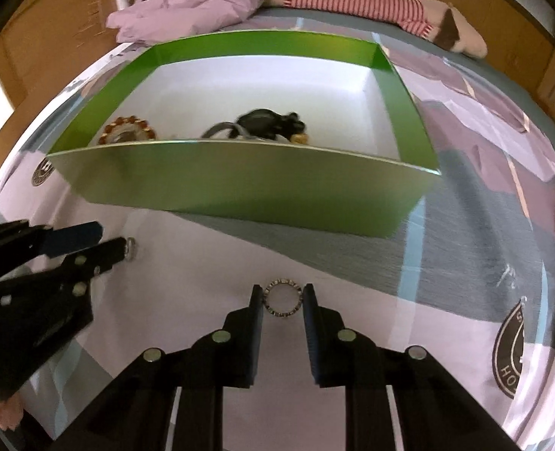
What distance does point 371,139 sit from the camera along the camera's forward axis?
7.87 inches

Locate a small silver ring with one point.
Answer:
(130, 247)

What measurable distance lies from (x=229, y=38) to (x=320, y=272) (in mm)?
269

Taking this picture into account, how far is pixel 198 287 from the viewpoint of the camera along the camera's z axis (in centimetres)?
14.0

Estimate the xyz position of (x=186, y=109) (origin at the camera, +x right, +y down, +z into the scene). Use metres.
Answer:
(-0.106, -0.135, 0.232)

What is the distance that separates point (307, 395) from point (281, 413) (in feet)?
0.061

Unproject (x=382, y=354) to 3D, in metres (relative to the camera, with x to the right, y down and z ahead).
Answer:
(0.038, 0.047, 0.069)

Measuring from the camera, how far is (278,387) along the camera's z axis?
0.110m

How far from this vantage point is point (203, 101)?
237mm

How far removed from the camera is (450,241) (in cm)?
14.9

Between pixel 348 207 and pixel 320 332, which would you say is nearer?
pixel 320 332

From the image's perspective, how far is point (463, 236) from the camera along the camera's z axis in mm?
149

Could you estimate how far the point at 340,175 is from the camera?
10.6 cm

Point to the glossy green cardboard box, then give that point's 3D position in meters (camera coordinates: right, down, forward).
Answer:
(249, 183), at (-0.015, -0.022, 0.123)

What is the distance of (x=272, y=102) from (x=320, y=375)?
0.811 feet

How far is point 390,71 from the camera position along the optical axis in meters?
0.154

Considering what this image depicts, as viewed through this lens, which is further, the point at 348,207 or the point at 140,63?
the point at 140,63

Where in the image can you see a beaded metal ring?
[282,299]

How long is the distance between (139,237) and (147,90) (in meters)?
0.203

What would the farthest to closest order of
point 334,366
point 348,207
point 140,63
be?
point 140,63 → point 348,207 → point 334,366
